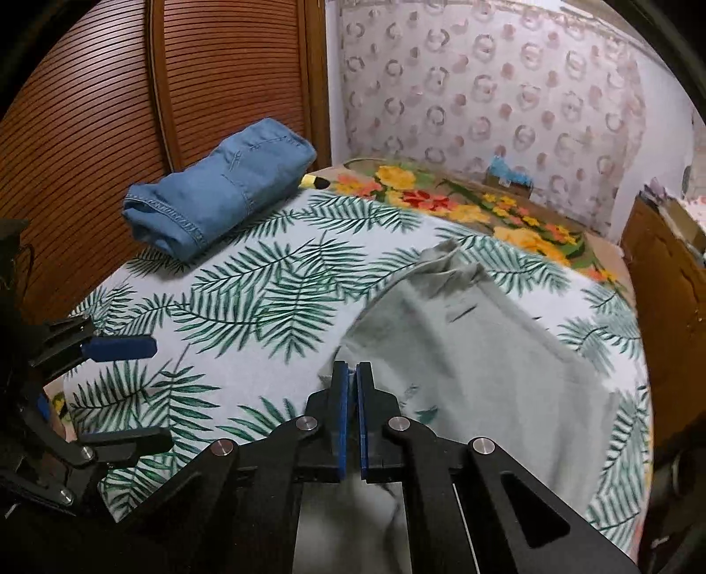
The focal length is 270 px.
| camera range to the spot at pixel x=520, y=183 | 1403 mm |
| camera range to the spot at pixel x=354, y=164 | 1239 mm |
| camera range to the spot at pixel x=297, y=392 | 177 mm |
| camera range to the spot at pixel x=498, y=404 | 131 mm |
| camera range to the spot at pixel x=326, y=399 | 92 mm |
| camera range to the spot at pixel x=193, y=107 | 613 mm |
